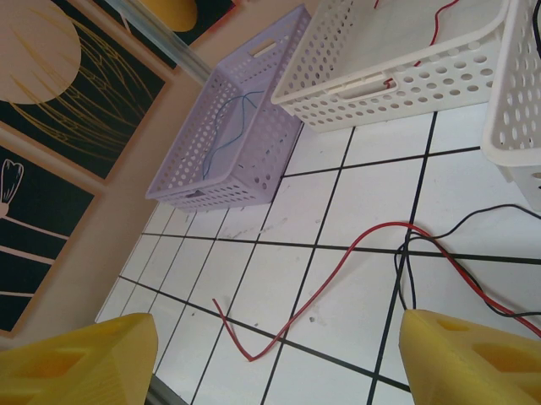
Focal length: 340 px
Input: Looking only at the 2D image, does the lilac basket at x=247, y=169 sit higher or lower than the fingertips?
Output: higher
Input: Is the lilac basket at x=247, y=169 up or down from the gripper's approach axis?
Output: down
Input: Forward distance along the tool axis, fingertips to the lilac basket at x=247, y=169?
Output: ~0.326 m
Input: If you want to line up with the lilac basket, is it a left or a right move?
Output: left
